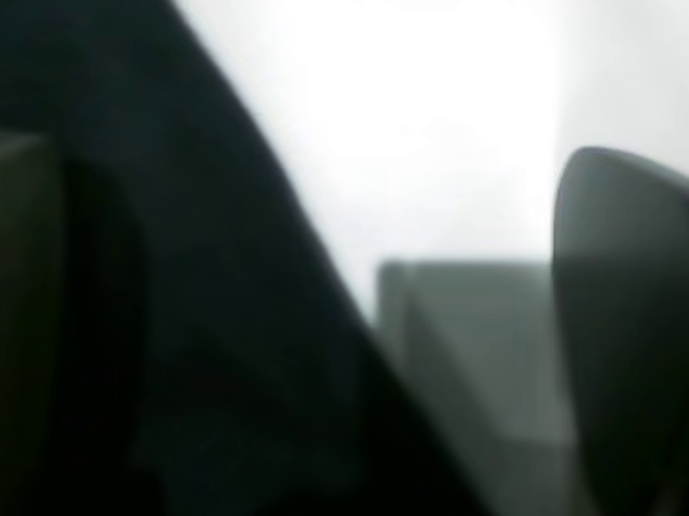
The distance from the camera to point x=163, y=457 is 109 millimetres.
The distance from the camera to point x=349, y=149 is 128 millimetres.
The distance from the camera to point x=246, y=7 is 129 millimetres.
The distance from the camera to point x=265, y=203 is 128 millimetres.
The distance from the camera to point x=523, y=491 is 127 millimetres.
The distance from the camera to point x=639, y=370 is 85 millimetres.
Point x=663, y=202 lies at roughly 83 millimetres from the camera.
